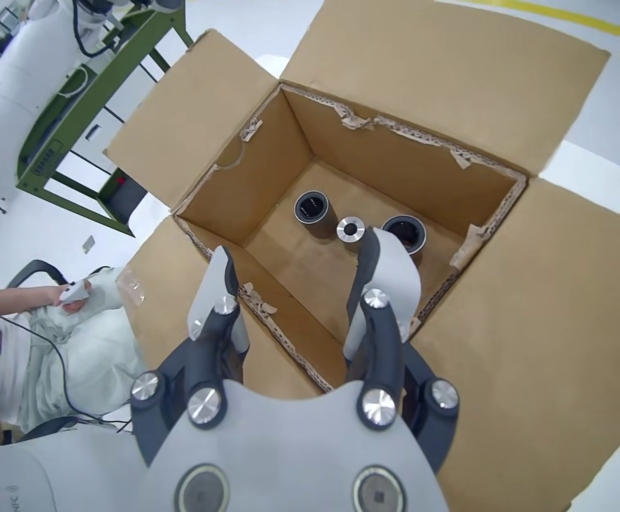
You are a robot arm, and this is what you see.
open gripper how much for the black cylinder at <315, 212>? 46 mm
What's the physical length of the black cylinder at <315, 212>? 77 mm
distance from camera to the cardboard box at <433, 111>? 196 mm
